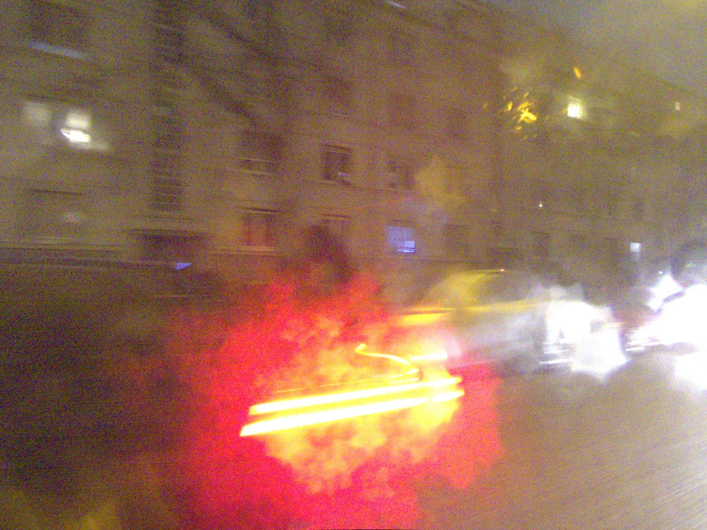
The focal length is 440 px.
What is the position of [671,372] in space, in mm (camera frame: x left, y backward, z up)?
(-4647, -6159, -1499)

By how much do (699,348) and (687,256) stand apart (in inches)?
926

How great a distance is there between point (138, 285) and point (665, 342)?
34.8 feet

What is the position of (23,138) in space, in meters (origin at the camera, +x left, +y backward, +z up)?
(10.55, -14.39, 3.91)

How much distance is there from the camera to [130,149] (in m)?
15.9

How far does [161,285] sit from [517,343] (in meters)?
5.86

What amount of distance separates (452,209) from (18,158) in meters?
18.2

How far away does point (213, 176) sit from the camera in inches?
676

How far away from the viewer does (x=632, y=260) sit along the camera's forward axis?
2354 cm

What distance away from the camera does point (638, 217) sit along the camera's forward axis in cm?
3176

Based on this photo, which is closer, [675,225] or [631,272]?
[631,272]

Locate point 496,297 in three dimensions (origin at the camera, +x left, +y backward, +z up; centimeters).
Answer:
(-209, -629, -46)

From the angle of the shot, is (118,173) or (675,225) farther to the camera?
(675,225)

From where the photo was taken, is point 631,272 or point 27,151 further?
point 631,272

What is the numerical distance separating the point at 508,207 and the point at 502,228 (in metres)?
1.24

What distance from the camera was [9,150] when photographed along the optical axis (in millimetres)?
14227

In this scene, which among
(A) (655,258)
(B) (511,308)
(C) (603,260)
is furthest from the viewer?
(C) (603,260)

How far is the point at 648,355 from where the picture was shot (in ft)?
24.2

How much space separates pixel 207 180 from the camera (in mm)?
17174

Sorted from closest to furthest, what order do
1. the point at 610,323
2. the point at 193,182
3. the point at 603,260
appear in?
the point at 610,323 → the point at 193,182 → the point at 603,260

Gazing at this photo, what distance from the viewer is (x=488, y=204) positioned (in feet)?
80.8

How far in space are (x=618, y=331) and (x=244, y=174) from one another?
14.3 meters

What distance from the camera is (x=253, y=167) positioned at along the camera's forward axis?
1793 cm
